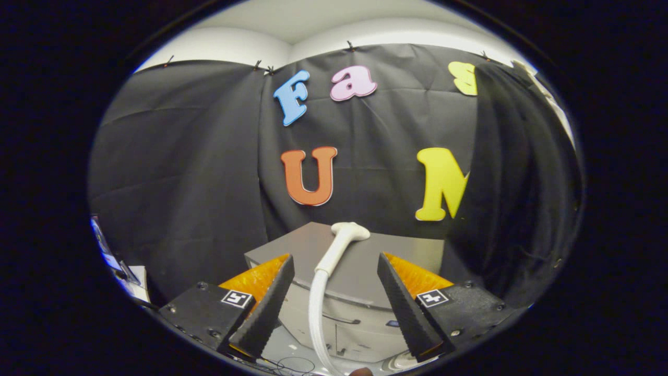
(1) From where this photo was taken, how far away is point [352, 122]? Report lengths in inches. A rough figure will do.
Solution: Around 25 inches.
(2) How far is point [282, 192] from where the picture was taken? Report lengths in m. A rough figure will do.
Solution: Around 0.81 metres.
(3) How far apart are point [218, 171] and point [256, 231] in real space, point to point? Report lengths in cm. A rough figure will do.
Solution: Around 42 centimetres.
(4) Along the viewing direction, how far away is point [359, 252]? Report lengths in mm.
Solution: Around 344 millimetres.
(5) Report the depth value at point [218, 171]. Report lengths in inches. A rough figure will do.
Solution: Around 25 inches.
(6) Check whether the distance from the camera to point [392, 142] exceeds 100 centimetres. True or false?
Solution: False.
